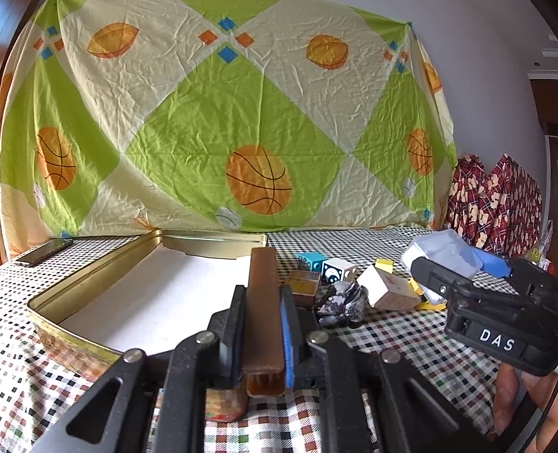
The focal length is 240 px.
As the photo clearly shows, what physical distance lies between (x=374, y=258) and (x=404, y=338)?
0.251 m

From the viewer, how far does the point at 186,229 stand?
0.535m

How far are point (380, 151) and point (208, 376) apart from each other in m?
0.696

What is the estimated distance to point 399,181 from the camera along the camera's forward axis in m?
0.659

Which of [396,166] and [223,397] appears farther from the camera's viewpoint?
[396,166]

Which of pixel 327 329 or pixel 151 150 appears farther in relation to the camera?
pixel 151 150

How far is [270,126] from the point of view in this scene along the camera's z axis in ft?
1.674

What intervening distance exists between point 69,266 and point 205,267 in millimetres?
259

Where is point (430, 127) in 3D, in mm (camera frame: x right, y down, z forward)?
(557, -360, 671)

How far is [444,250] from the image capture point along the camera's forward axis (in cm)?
16.7

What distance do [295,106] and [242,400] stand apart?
570 millimetres

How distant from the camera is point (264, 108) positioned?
0.497 m

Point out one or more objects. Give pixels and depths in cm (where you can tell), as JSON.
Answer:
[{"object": "blue cube", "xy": [312, 263], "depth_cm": 33.0}, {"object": "white carton block", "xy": [385, 289], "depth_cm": 21.3}, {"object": "dark phone", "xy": [43, 252]}, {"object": "long brown translucent plastic comb", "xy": [264, 312], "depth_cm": 10.1}, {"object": "open golden rectangular metal tin", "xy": [88, 277], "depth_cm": 19.7}]

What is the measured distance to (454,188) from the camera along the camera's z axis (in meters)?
0.753

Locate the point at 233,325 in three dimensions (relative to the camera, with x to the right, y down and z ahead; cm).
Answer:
(-1.6, 3.7, 8.1)

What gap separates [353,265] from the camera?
0.316 metres

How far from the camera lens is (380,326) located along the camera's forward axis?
0.733 feet

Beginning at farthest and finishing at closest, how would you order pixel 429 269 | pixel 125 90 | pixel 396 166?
pixel 396 166 → pixel 125 90 → pixel 429 269
